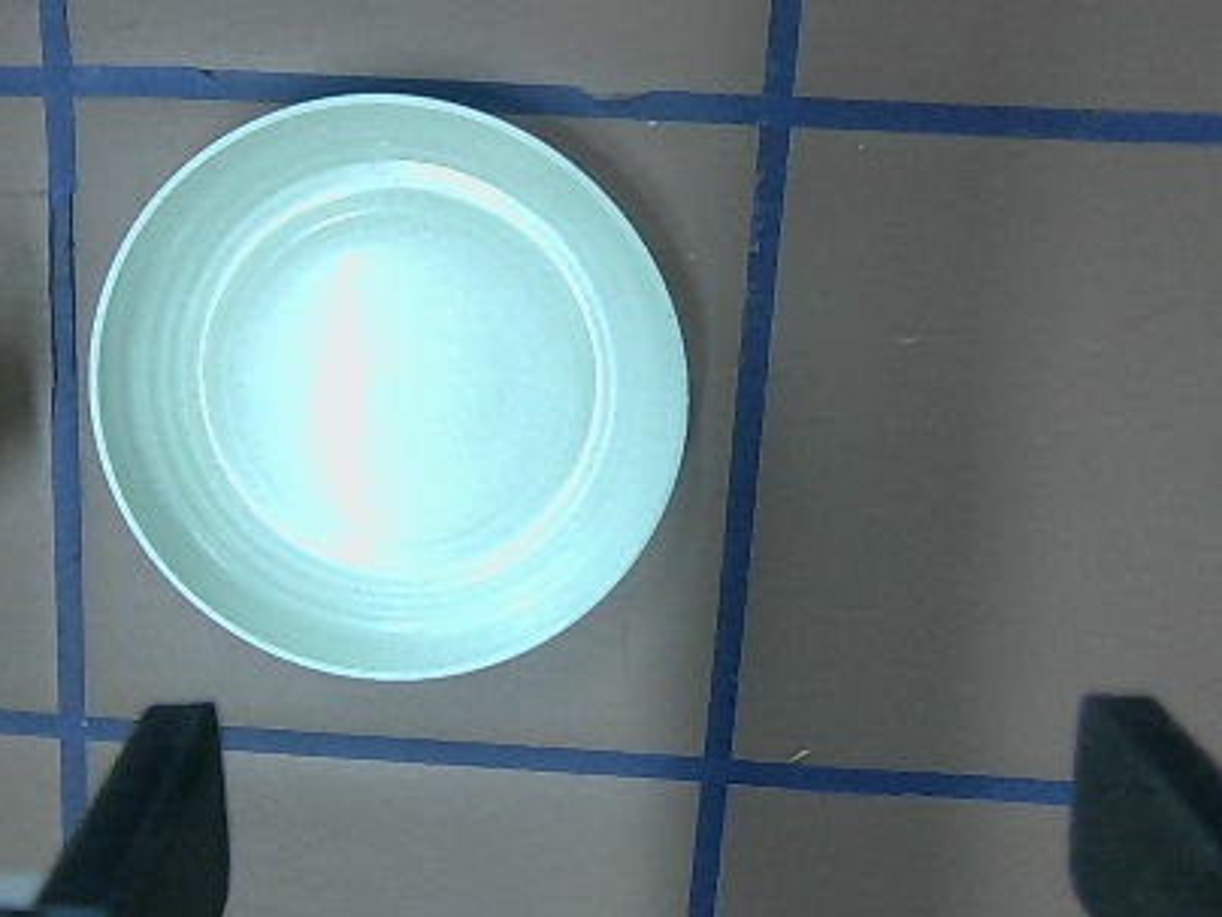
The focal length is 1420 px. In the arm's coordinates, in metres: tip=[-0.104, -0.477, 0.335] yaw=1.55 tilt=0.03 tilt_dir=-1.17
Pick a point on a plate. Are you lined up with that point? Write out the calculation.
Plate: at (391, 379)
Where the gripper would land: (627, 293)
Gap right in the image ≈ -0.081 m
Gap up in the image ≈ -0.031 m
Image right, in the arm's axes = (cos(yaw), sin(yaw)) = (cos(1.55), sin(1.55)) = (0.021, 1.000)
Image up, in the arm's axes = (-sin(yaw), cos(yaw)) = (-1.000, 0.021)
Move = gap right × image right + gap up × image up = -0.081 × (0.021, 1.000) + (-0.031) × (-1.000, 0.021) = (0.029, -0.082) m
Goal = tip + move = (-0.104, -0.477) + (0.029, -0.082) = (-0.075, -0.559) m
Distance to move = √(0.029² + (-0.082)²) = 0.087 m
Lined up (within 0.02 m)? 0.087 ≥ 0.02, so no
